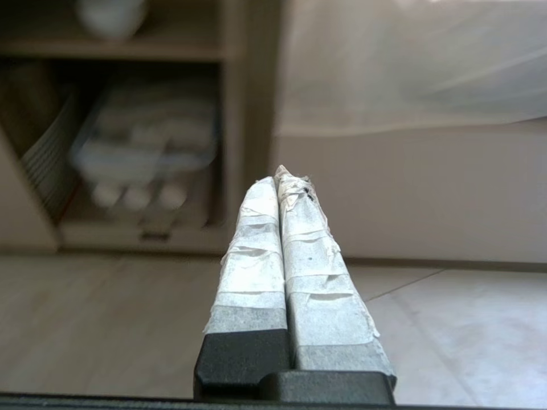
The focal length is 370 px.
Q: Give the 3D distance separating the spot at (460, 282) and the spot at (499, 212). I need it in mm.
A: about 239 mm
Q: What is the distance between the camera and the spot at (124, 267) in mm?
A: about 910 mm
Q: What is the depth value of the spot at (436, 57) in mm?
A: about 619 mm
